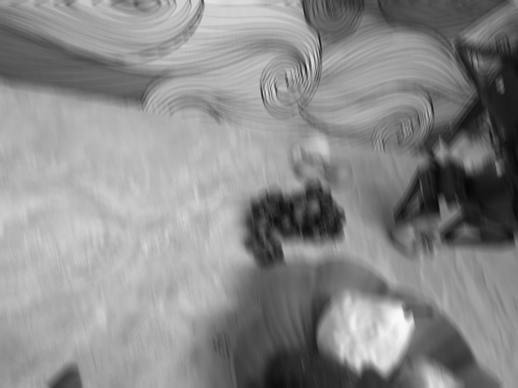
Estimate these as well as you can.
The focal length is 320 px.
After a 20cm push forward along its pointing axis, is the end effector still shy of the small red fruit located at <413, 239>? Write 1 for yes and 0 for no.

1

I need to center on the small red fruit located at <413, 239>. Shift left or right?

right

